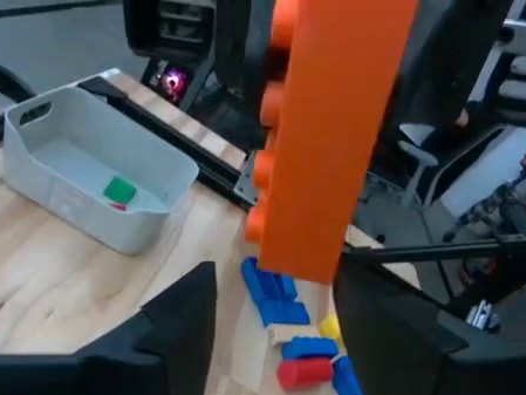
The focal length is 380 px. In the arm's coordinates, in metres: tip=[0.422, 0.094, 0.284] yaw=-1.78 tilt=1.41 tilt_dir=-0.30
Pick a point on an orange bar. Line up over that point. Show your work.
Orange bar: at (329, 129)
Where the gripper would land: (274, 280)
Offset right in the image ~ -0.013 m (measured parallel to the ground, though from here the point appears right of the landing spot)
Offset up in the image ~ -0.003 m
Image right, in the arm's axes = (cos(yaw), sin(yaw)) = (cos(-1.78), sin(-1.78)) = (-0.208, -0.978)
Image up, in the arm's axes = (-sin(yaw), cos(yaw)) = (0.978, -0.208)
Move = offset right * image right + offset up * image up = -0.013 * (-0.208, -0.978) + (-0.003) * (0.978, -0.208) = (0.000, 0.013) m
Target = tip + move = (0.422, 0.094) + (0.000, 0.013) = (0.422, 0.107) m
Distance to move = sqrt(0.000**2 + 0.013**2) = 0.013 m
Lined up before moving (within 0.02 m)? 0.013 < 0.02, so yes
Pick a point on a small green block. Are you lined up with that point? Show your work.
Small green block: at (120, 189)
Where the gripper would land: (274, 280)
Offset right in the image ~ -0.074 m
Offset up in the image ~ 0.351 m
Image right, in the arm's axes = (cos(yaw), sin(yaw)) = (cos(-1.78), sin(-1.78)) = (-0.208, -0.978)
Image up, in the arm's axes = (-sin(yaw), cos(yaw)) = (0.978, -0.208)
Move = offset right * image right + offset up * image up = -0.074 * (-0.208, -0.978) + 0.351 * (0.978, -0.208) = (0.359, -0.001) m
Target = tip + move = (0.422, 0.094) + (0.359, -0.001) = (0.781, 0.093) m
Distance to move = sqrt(0.359**2 + (-0.001)**2) = 0.359 m
Lined up (within 0.02 m)? 0.359 >= 0.02, so no
